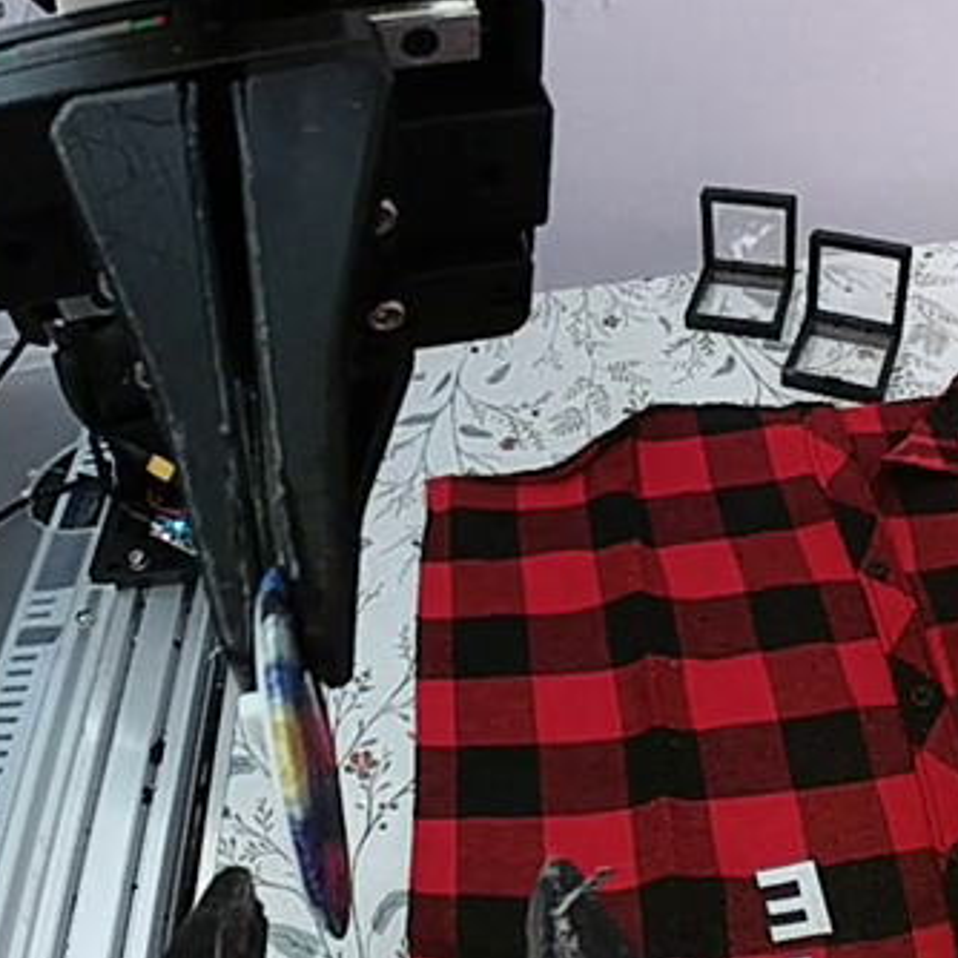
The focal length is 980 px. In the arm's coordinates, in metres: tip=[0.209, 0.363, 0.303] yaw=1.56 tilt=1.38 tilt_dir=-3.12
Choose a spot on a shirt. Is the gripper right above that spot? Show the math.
Shirt: at (896, 695)
Spot straight below the gripper: below the image
Error right in the image ≈ 0.190 m
Error up in the image ≈ 0.195 m
Image right, in the arm's axes = (cos(yaw), sin(yaw)) = (cos(1.56), sin(1.56)) = (0.011, 1.000)
Image up, in the arm's axes = (-sin(yaw), cos(yaw)) = (-1.000, 0.011)
Move = error right * image right + error up * image up = 0.190 * (0.011, 1.000) + 0.195 * (-1.000, 0.011) = (-0.193, 0.192) m
Goal = tip + move = (0.209, 0.363) + (-0.193, 0.192) = (0.016, 0.555) m
Length of the move = sqrt((-0.193)^2 + 0.192^2) = 0.272 m
Lined up (within 0.02 m)? 0.272 >= 0.02, so no
